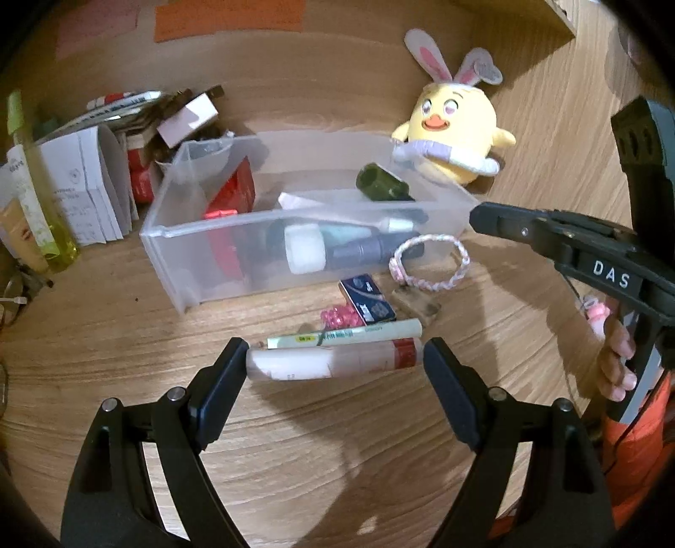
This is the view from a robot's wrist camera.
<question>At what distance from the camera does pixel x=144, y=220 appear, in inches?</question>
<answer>Somewhere near 9.4 in.</answer>
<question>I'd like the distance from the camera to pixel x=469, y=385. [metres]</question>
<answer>Its depth is about 0.074 m.</answer>
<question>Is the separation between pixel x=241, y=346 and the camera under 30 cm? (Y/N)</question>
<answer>Y</answer>
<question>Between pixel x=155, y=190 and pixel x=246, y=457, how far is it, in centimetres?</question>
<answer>It's about 29.8 cm.</answer>
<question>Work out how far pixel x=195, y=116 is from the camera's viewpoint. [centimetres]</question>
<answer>22.8 cm or so.</answer>
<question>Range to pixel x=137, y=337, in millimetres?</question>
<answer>Approximately 148 mm.</answer>
